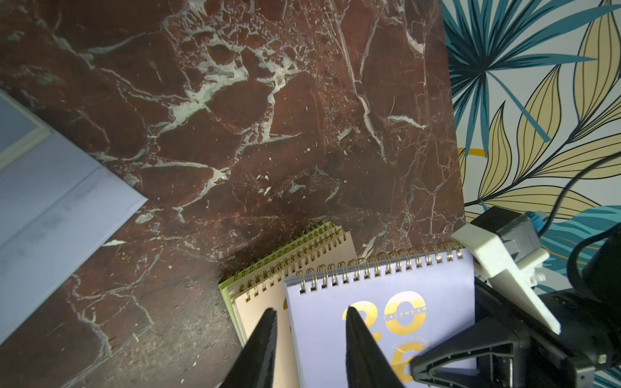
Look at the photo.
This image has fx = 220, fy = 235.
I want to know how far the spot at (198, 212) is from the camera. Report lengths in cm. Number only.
21.7
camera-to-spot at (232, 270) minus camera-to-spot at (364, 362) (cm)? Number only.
16.8
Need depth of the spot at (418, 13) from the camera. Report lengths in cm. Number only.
44.0
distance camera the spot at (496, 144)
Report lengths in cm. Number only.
51.9
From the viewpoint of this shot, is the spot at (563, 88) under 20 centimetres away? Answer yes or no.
No.
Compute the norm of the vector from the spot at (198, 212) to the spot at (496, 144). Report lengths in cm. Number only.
64.8
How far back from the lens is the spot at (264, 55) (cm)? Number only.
25.8
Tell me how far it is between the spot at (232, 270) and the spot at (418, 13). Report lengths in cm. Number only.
55.7
